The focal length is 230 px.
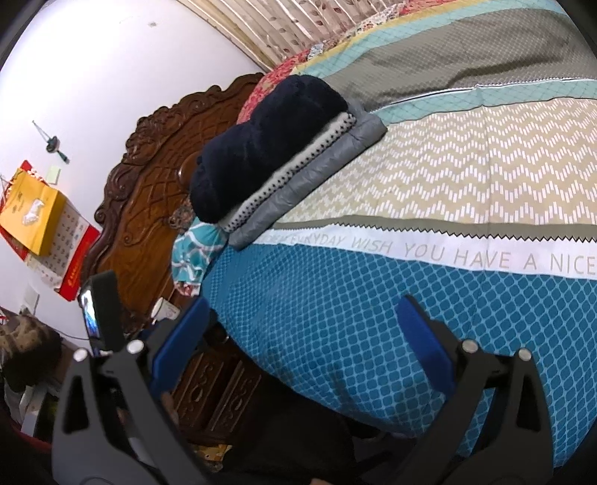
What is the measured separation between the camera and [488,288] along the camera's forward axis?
0.171 metres

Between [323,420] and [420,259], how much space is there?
0.909ft

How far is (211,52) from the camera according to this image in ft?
3.391

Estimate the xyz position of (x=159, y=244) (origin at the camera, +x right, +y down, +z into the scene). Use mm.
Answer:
(-629, 26, 886)

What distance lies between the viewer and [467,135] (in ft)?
0.967

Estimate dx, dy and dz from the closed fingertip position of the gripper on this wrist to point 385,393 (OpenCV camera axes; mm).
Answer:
(83, 118, 54)

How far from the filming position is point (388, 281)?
0.266 meters

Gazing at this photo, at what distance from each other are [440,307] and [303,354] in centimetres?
18.1

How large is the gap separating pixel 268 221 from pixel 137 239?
66.8 centimetres

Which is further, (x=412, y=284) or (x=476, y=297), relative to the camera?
(x=412, y=284)

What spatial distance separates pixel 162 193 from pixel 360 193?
0.909 metres

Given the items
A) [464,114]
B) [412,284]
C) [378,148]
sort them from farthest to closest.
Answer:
[378,148]
[464,114]
[412,284]

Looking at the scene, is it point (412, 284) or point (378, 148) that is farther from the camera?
point (378, 148)

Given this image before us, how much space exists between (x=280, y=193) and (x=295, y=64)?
66.4 centimetres

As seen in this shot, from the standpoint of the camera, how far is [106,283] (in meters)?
0.155

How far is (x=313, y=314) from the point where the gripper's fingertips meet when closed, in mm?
194

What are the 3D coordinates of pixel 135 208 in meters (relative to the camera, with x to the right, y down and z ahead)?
(-0.728, -0.132, 0.819)

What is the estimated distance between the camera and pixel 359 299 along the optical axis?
0.279m

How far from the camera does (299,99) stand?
46.4cm

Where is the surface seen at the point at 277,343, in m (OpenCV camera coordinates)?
(-0.036, 0.160, 0.327)

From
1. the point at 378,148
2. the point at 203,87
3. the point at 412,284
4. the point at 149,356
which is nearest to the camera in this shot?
the point at 149,356

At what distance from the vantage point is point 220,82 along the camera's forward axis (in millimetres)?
1089

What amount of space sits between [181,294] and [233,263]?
43.0 centimetres

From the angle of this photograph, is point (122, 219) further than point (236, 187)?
Yes

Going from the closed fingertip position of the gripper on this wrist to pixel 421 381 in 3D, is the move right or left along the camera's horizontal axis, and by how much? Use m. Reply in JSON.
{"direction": "right", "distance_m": 0.113}

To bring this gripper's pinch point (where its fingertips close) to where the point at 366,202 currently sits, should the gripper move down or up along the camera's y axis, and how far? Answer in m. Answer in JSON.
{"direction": "up", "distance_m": 0.097}

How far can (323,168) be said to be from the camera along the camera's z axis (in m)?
0.505
